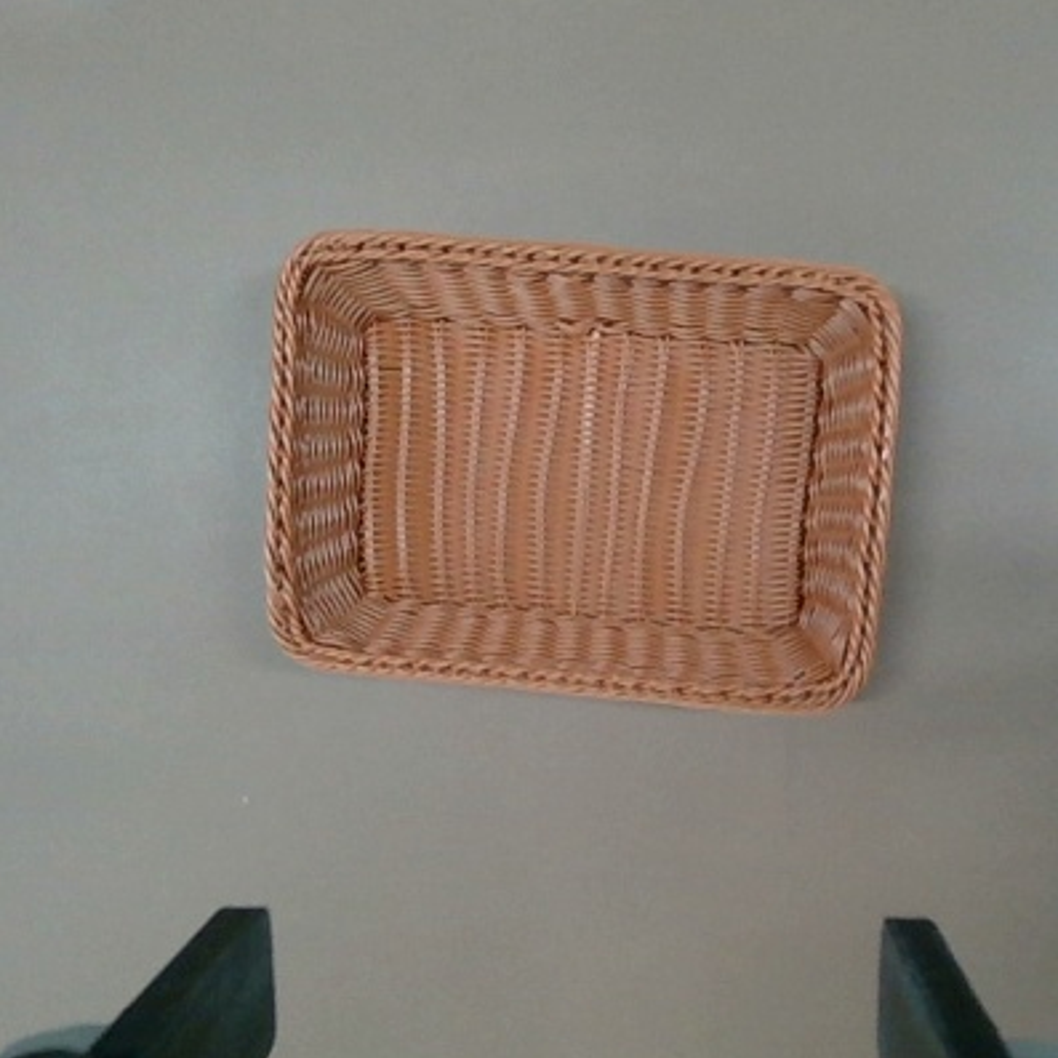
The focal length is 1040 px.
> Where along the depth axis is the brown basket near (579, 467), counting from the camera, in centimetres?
62.4
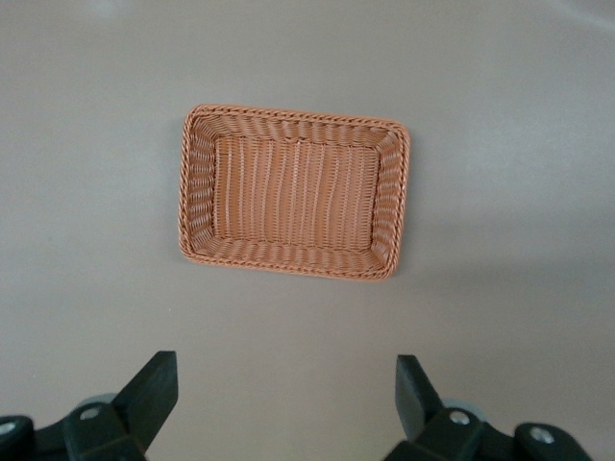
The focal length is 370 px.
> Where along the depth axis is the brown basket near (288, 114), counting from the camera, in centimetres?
55.2
